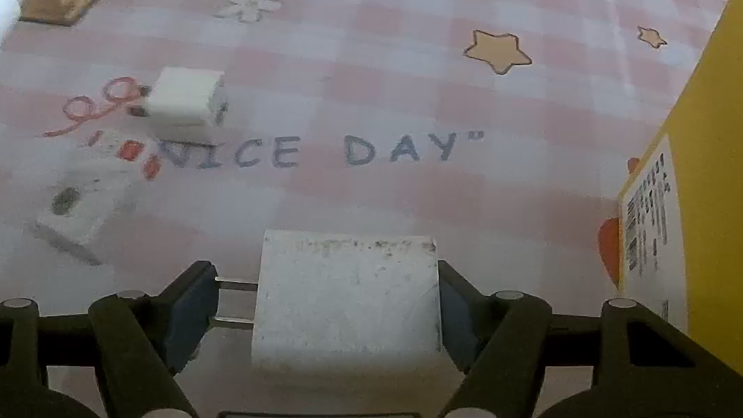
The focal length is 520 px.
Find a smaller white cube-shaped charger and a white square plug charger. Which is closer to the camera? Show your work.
Smaller white cube-shaped charger: pixel (186, 102), depth ≈ 20.7 cm
White square plug charger: pixel (347, 308), depth ≈ 12.3 cm
Compare the depths: 12.3 < 20.7
Answer: white square plug charger
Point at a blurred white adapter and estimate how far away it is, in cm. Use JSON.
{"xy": [86, 207], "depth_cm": 19.0}
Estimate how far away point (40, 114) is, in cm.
24.5
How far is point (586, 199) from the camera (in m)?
0.197
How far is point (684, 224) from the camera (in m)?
0.128
